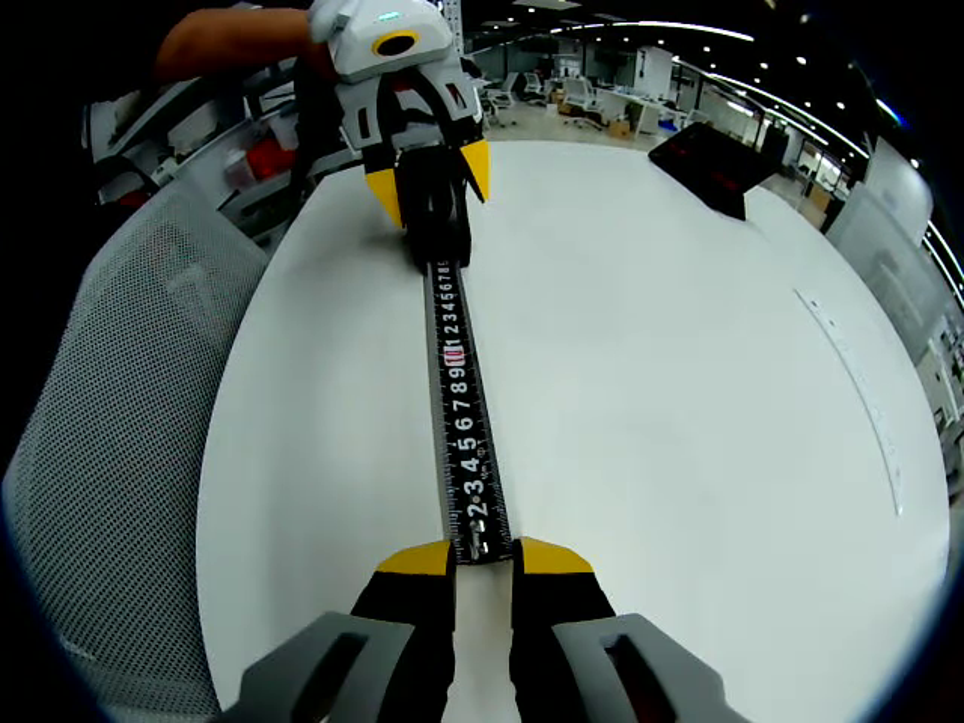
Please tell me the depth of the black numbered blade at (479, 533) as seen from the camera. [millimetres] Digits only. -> 116
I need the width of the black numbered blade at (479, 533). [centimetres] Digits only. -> 2.5
